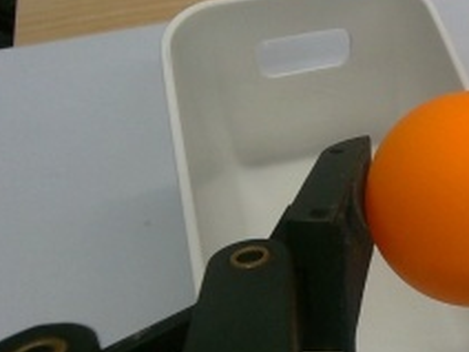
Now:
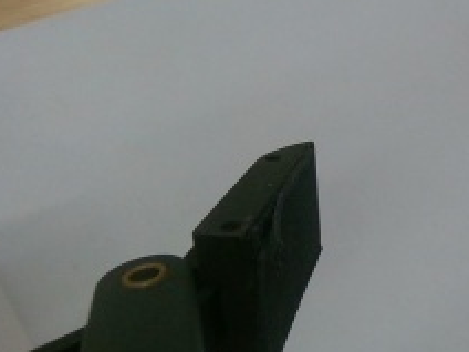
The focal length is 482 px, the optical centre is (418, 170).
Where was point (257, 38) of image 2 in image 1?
out of view
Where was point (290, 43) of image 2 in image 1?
out of view
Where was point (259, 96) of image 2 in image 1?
out of view
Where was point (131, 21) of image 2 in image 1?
out of view
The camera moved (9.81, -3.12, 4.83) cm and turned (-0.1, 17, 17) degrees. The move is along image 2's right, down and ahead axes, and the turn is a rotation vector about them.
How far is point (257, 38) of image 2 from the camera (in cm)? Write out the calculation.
In image 1: out of view, so can't triangulate
Depth ≈ 30.4 cm
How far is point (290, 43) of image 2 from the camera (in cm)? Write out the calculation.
In image 1: out of view, so can't triangulate
Depth ≈ 30.7 cm
